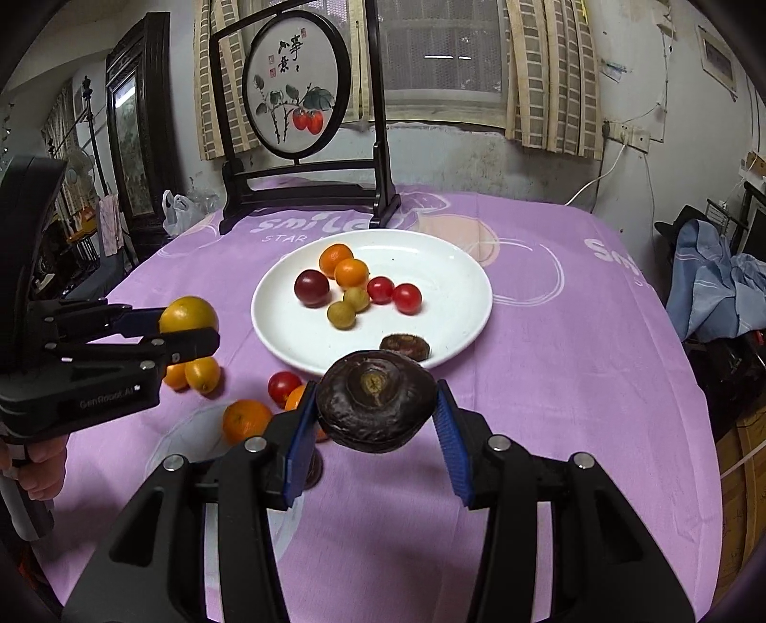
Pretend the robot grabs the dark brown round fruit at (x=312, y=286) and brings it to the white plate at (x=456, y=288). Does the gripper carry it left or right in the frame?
right
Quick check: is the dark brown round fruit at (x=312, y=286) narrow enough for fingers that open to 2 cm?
No
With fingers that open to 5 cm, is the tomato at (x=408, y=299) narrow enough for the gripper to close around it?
Yes
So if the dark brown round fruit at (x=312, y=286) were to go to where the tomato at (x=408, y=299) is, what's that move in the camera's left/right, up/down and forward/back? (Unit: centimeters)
right 10.0, down 1.4 and back 1.2
